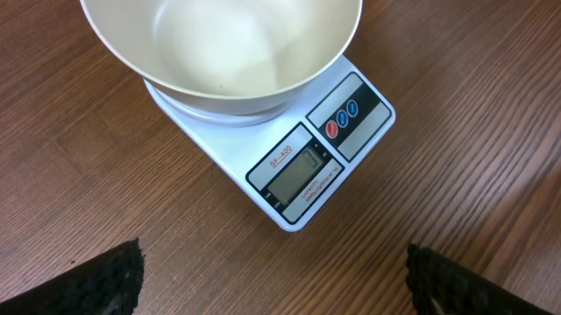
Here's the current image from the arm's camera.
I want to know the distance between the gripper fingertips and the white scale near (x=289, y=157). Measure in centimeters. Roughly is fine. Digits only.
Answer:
14
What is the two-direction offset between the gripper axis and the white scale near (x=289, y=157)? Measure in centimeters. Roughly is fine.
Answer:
1 right; 3 down
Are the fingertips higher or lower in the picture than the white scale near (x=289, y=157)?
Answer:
lower
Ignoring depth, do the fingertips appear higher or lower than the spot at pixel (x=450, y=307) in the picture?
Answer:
higher
